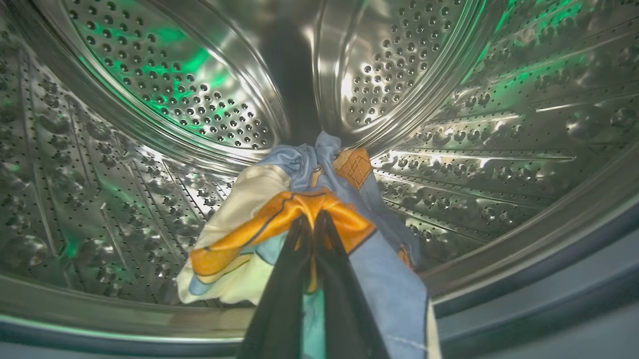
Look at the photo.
- Next, the distance between pixel column 289, row 28 and pixel column 505, row 317. I need it in millimetres.
- 279 mm
- Checking: how far is pixel column 417, row 130 from pixel column 472, row 335 (millimetres)?
- 243 mm
- Is pixel column 380, row 115 set back farther from the camera than pixel column 483, row 261?
- yes
- What depth would a depth sensor at the camera report for pixel column 289, row 28 (millimetres)?
- 246 mm
- Pixel column 472, row 335 is how far from the camera (millimetres)?
- 120 mm
- Tell me how far into the scene pixel column 505, row 317 sits, measured from the camera. I need it in millimetres.
- 113 mm
- Is pixel column 470, row 299 or pixel column 417, row 130 the nearer one?
- pixel column 470, row 299
- Work out how far pixel column 470, row 299 is from pixel column 380, row 115. I need it in millimetres.
- 256 mm
